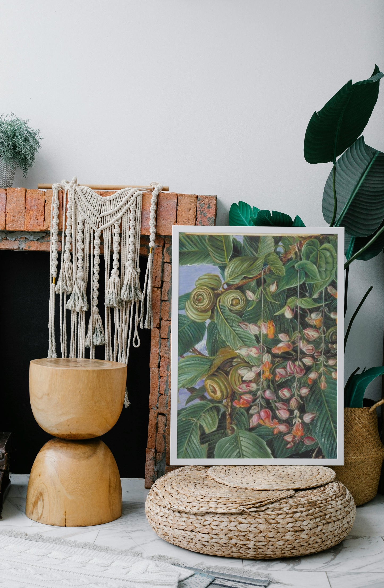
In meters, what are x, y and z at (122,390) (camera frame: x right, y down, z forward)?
(-0.25, 0.35, 1.72)

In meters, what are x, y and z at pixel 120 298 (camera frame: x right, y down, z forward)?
(-0.30, 0.02, 1.97)

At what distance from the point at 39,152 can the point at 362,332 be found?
1738 mm

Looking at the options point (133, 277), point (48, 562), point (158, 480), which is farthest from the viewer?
point (133, 277)

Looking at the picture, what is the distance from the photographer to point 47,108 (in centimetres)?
221

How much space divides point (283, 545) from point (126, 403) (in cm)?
91

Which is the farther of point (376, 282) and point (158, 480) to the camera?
point (376, 282)

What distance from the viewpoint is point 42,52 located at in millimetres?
2215

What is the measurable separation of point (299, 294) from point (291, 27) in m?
1.32

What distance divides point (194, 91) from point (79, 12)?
652 millimetres

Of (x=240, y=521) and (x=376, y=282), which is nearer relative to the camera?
(x=240, y=521)

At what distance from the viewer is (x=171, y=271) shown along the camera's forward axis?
6.11 ft

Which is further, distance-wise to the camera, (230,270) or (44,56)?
(44,56)

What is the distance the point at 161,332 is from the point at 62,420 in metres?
0.59

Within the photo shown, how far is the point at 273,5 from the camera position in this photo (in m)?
2.21

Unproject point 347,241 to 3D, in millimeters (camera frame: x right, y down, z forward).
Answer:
(679, -227, 2055)

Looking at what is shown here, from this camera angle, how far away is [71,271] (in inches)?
78.0

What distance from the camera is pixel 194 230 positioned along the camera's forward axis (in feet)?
5.89

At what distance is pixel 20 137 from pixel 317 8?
1.49m

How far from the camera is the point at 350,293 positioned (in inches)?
88.4

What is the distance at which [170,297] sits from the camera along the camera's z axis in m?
2.04

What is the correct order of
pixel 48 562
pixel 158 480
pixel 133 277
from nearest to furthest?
1. pixel 48 562
2. pixel 158 480
3. pixel 133 277

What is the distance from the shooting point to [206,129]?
86.7 inches
